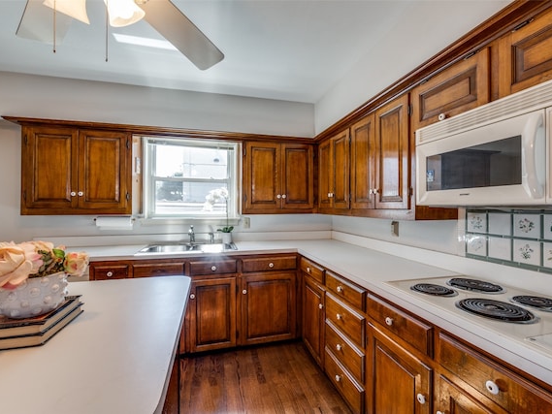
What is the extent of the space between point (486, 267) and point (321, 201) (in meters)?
1.70

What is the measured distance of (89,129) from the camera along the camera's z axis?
8.85 ft

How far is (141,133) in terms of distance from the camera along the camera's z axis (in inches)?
111

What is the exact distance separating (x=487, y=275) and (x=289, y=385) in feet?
5.12

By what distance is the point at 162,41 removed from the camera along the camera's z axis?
222cm

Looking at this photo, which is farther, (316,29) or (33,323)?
(316,29)

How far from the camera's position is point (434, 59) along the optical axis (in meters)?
1.41

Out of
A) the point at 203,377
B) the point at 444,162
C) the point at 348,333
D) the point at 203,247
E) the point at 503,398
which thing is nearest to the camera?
the point at 503,398

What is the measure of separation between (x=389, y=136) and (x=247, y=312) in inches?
76.5

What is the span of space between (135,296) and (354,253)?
5.45 feet

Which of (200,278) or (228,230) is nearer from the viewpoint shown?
(200,278)

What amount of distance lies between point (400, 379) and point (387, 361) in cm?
11

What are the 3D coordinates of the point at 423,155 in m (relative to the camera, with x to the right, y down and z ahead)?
(0.77, -0.27, 1.45)

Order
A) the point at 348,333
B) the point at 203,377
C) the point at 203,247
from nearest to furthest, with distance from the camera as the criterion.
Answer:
the point at 348,333 < the point at 203,377 < the point at 203,247

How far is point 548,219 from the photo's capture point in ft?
4.01

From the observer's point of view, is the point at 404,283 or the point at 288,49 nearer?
the point at 404,283

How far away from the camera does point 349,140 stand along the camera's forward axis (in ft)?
7.75

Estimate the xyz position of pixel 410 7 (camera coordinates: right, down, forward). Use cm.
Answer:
(88, -130, 181)

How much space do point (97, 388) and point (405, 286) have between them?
1.29 meters

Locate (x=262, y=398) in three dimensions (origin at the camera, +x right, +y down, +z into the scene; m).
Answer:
(-0.09, 1.34, 2.01)

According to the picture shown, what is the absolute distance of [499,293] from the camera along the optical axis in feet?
4.21

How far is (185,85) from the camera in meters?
3.03

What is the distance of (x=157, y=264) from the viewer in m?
2.50
